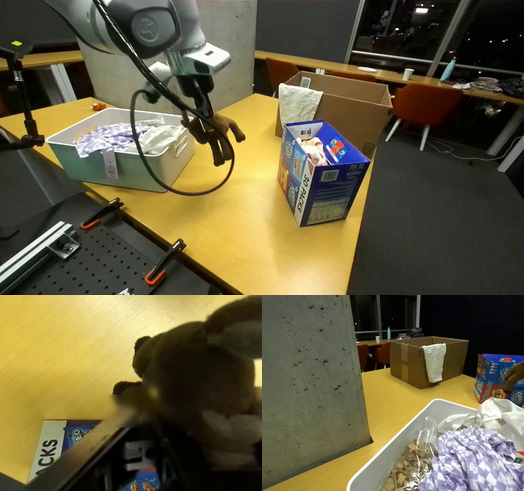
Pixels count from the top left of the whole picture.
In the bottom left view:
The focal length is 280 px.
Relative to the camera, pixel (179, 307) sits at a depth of 39.6 cm.
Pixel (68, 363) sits 44.3 cm from the camera.
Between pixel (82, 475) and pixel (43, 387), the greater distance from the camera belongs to pixel (43, 387).
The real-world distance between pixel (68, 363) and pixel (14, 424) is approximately 16.3 cm.
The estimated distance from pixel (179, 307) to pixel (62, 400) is 24.7 cm.
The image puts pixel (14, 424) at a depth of 51.0 cm.
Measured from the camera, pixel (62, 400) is 48.4 cm away.
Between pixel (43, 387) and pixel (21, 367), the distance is 4.6 cm.
